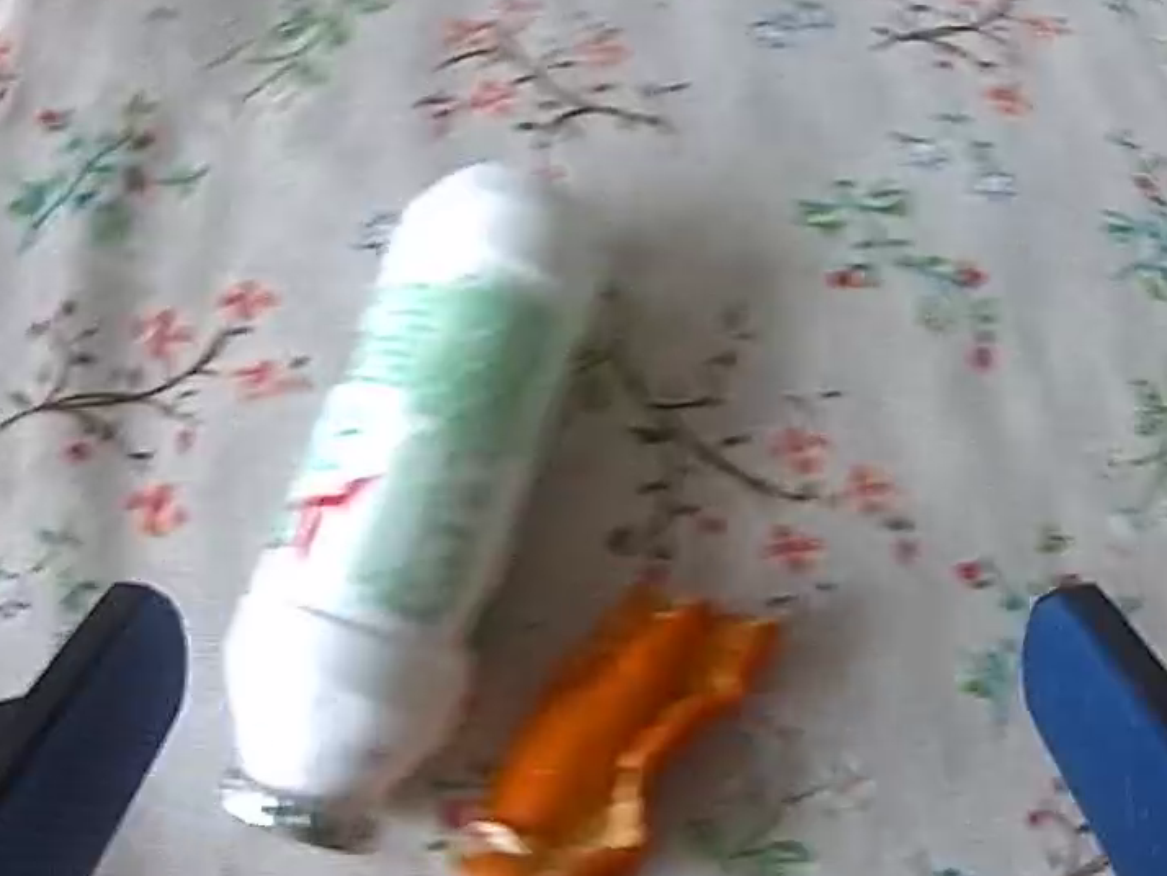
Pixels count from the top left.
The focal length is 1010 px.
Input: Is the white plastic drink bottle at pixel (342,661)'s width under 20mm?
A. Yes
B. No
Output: B. No
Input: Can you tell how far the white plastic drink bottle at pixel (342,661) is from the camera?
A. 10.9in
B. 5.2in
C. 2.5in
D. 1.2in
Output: B. 5.2in
